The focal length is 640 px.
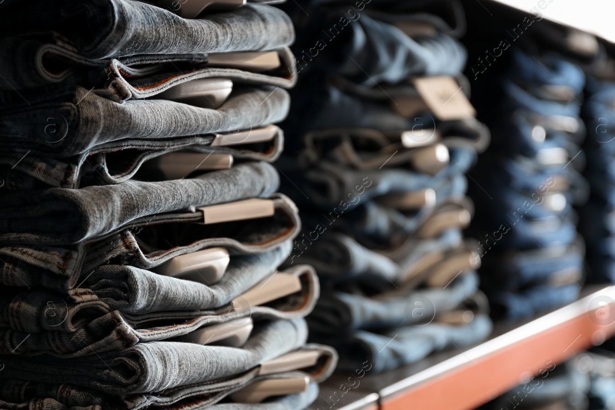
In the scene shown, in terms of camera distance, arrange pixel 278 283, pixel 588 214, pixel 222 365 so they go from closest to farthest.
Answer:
1. pixel 222 365
2. pixel 278 283
3. pixel 588 214

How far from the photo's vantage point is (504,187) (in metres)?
0.92

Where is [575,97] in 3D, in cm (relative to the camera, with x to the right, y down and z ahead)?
(43, -17, 102)

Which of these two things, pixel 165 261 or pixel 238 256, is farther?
pixel 238 256

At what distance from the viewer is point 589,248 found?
1.15 meters

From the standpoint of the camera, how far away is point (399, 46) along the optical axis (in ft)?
2.24

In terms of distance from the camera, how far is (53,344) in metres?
0.42

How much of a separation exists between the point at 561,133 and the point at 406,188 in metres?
0.39

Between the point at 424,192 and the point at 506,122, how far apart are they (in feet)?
0.79

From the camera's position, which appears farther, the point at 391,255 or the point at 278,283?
the point at 391,255

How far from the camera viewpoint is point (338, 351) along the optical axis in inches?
27.2

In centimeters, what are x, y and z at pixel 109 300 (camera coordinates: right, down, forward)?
(-13, 6, 42)

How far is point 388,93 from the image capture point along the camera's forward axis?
2.38 feet

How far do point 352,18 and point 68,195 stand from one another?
36cm

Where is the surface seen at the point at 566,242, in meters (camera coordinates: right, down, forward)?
(0.41, 0.06, 1.01)

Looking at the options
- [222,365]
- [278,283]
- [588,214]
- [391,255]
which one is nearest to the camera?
[222,365]

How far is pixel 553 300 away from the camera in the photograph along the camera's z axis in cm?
97

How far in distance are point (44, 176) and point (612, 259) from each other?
1019mm

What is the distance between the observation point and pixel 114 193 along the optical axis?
0.40 metres

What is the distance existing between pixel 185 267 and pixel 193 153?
9 cm

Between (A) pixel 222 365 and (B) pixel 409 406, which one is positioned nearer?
(A) pixel 222 365

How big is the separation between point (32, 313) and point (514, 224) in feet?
2.28

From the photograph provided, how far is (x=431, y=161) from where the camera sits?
75 centimetres
